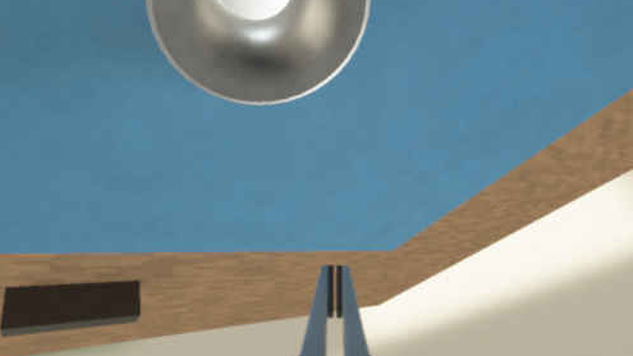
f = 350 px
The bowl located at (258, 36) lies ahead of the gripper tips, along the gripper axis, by nine inches.
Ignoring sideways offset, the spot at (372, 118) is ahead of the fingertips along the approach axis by twelve inches.
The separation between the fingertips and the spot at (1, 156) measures fifteen inches.
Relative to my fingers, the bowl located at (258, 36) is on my left.
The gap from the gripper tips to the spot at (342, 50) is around eight inches.
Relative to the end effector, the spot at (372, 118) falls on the right.
